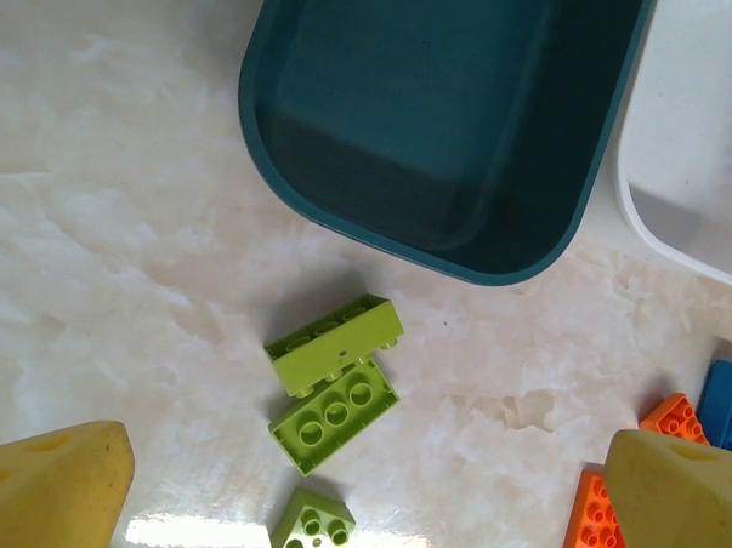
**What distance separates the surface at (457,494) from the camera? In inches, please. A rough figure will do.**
11in

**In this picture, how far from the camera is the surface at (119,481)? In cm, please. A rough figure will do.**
9cm

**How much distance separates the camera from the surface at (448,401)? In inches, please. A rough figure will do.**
11in

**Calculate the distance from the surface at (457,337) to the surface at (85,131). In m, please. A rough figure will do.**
0.22m

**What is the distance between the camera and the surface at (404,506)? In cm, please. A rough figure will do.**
28cm

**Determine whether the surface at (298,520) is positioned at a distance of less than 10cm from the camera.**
nope

